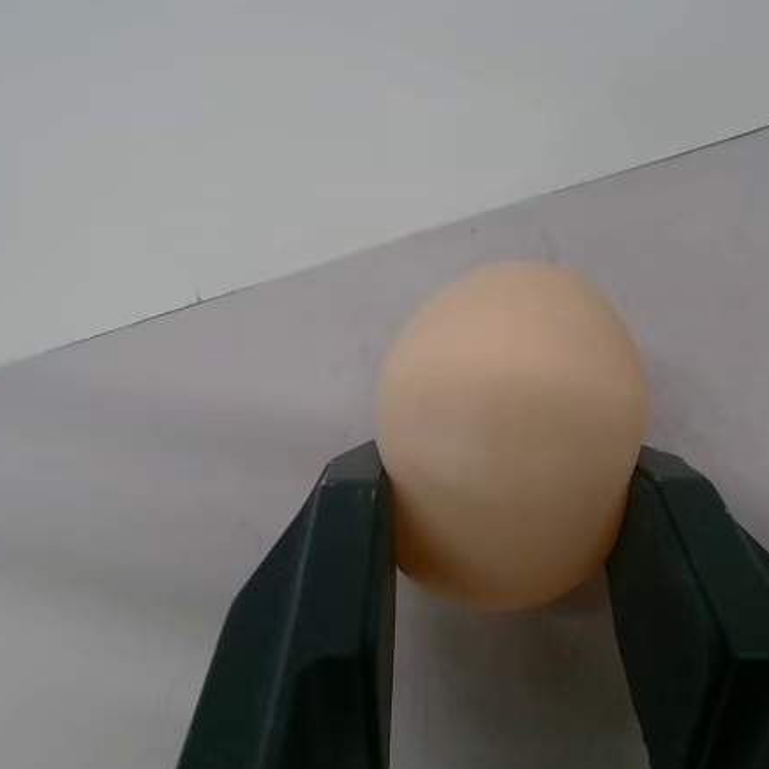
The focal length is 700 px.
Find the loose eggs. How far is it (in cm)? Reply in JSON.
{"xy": [510, 429], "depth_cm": 7.8}
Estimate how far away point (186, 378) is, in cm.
12.4
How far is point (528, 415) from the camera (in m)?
0.08
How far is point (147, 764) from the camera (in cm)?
9.2
